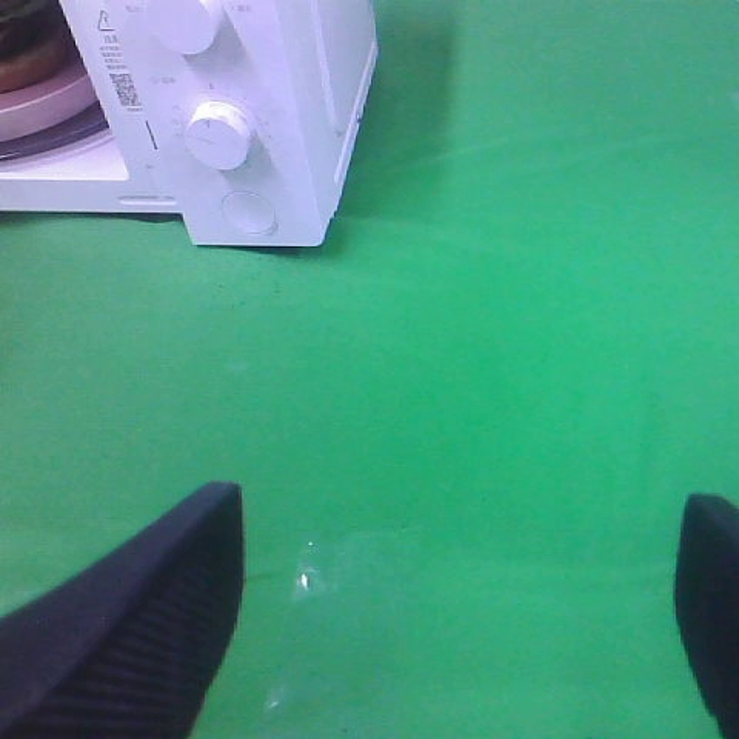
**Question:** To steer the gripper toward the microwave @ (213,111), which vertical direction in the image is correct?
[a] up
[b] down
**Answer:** a

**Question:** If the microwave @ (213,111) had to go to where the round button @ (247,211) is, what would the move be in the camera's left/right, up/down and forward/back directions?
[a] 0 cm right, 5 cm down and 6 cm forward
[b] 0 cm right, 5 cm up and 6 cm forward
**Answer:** a

